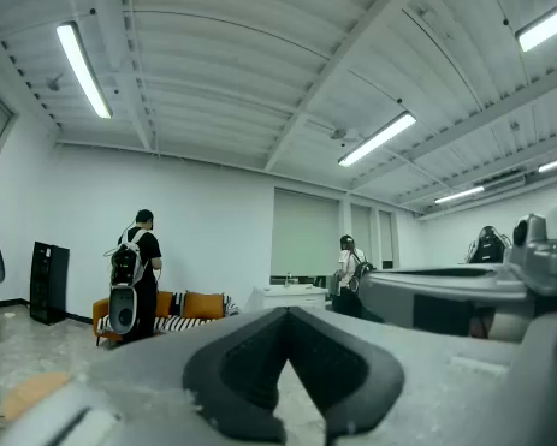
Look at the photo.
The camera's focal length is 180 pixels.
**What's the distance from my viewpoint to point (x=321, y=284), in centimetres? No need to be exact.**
The depth is 325 centimetres.

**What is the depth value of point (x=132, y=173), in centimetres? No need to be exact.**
About 227 centimetres from the camera.

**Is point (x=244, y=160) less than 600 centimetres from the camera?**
yes

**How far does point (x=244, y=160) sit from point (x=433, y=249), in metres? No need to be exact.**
I get 5.20 metres.

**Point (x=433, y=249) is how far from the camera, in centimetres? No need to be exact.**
400 centimetres from the camera.

